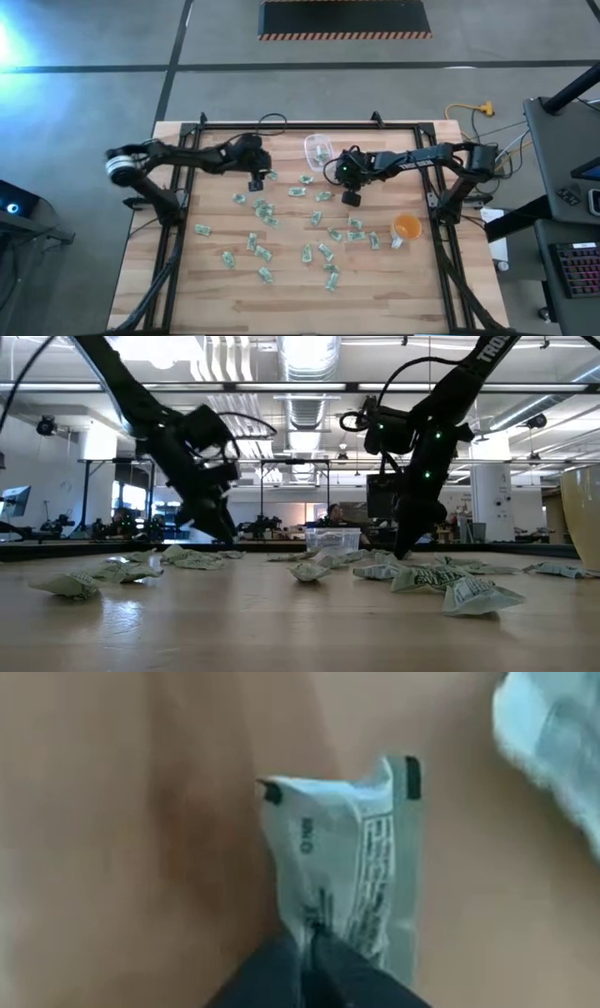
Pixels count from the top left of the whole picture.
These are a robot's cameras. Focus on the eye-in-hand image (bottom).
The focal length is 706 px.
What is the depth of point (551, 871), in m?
0.12
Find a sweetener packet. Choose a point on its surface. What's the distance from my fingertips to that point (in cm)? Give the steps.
Where the fingertips would meet: pixel (319, 975), depth ≈ 10.9 cm
Sweetener packet: pixel (356, 868), depth ≈ 10.4 cm
Forward = object depth - fingertip depth = 10.4 - 10.9 = -0.5 cm
Right of the fingertips ≈ 0.5 cm
Down from the fingertips ≈ -1.7 cm
Straight-line distance = √(forward² + right² + down²) = √((-0.5)² + 0.5² + (-1.7)²) = 1.8 cm
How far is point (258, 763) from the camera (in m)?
0.11
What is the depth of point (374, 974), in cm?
8.9
